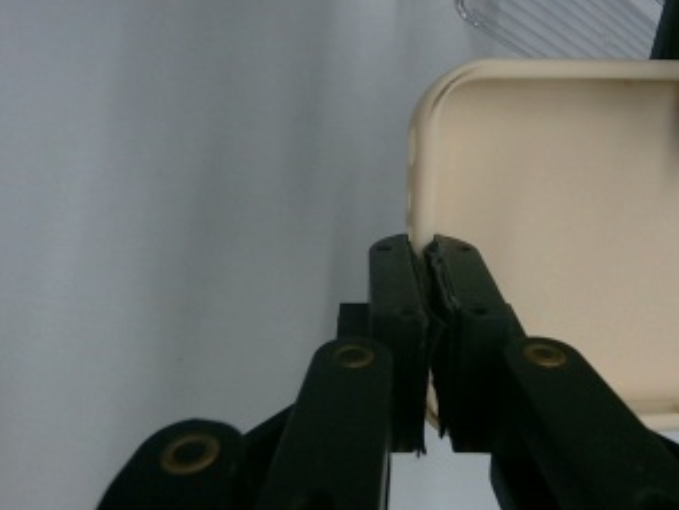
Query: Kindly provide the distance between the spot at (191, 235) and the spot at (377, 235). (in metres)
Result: Approximately 0.077m
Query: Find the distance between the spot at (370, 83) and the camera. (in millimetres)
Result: Approximately 220mm
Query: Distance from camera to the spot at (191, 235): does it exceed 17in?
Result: Nope
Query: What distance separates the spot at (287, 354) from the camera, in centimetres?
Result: Approximately 18.8cm
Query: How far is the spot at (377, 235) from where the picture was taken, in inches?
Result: Approximately 8.4in
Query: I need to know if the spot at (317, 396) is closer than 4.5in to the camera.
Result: Yep
